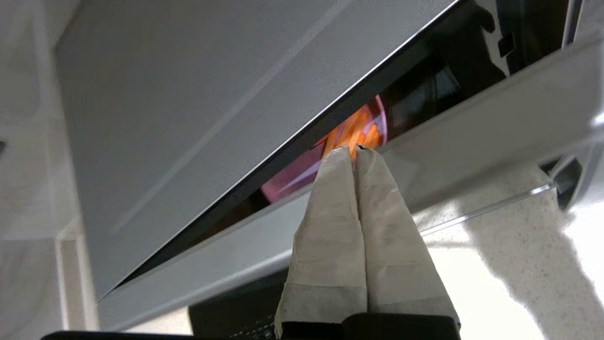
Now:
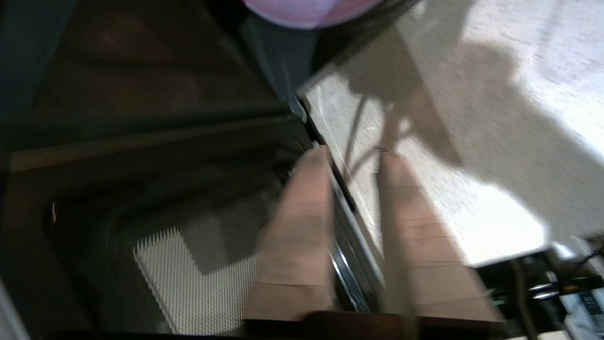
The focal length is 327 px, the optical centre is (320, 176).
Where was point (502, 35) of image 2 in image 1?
[431, 237]
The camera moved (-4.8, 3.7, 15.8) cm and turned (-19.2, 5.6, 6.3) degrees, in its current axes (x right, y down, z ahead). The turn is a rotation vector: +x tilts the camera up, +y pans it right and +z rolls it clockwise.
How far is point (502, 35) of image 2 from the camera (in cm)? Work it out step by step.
In image 1: (431, 237)
Lens distortion: small
Corrected for the turn = (431, 237) rotated by (19.2, -5.6, -6.3) degrees = (396, 116)
Shift in x = 396 − 502 = -106 px
Pixels from centre = 396 − 320 = 76 px
Depth = (focal length × move right − pixels from centre × move ahead) ÷ shift = (327 × (-4.8) − 76 × 15.8) ÷ (-106) = (-1569.6 − 1200.8) ÷ (-106) = -2770.4 ÷ (-106) = 26.1 cm
